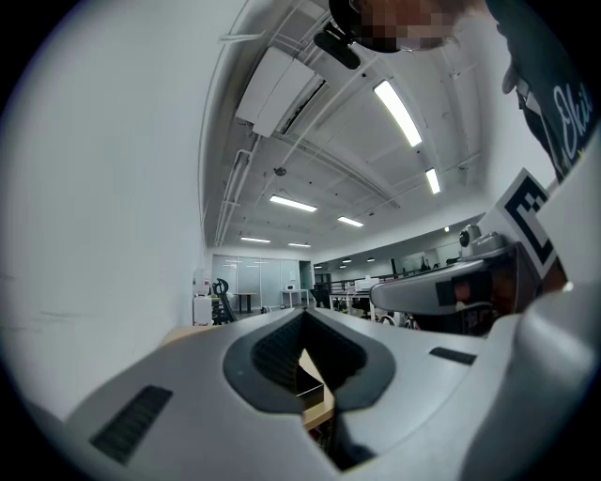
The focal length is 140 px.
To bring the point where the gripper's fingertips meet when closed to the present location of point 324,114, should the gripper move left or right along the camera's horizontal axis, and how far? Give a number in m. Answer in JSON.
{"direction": "right", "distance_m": 0.333}

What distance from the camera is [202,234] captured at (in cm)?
272.3

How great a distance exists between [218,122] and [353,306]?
410.2 centimetres

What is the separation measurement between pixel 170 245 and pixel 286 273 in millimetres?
5005

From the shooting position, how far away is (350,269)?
5.875 m

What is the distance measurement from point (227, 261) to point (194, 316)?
10.994 feet

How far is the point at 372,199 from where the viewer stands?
426.5 cm

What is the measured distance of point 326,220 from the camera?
562.4 cm

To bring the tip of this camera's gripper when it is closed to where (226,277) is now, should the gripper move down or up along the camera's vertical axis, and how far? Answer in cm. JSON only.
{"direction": "down", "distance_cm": 130.0}

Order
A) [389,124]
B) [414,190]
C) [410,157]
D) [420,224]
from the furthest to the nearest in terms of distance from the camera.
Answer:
[420,224]
[414,190]
[410,157]
[389,124]

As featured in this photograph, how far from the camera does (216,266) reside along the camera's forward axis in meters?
4.615

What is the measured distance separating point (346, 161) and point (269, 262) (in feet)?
14.403

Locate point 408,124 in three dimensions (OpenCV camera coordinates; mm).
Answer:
(1367, -1500, 1259)

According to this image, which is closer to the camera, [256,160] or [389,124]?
[389,124]

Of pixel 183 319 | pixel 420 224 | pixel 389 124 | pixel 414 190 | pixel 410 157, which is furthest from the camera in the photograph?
pixel 420 224

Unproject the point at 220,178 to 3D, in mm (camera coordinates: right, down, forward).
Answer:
(-1901, -1446, 2861)

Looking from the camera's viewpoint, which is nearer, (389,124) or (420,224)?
(389,124)

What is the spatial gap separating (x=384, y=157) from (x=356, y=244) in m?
3.617

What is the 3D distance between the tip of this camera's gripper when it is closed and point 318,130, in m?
2.701

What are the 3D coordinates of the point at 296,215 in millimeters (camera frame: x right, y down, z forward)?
(-216, -902, 5113)

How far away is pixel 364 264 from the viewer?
595.3 cm

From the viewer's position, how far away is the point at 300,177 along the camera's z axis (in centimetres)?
323.0

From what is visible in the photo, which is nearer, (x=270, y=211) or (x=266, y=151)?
(x=266, y=151)

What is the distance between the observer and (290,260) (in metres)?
5.793

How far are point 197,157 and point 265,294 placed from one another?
4.947 metres

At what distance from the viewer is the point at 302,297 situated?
17.852ft

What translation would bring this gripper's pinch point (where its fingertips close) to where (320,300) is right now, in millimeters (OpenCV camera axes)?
(434, 1382, 3104)
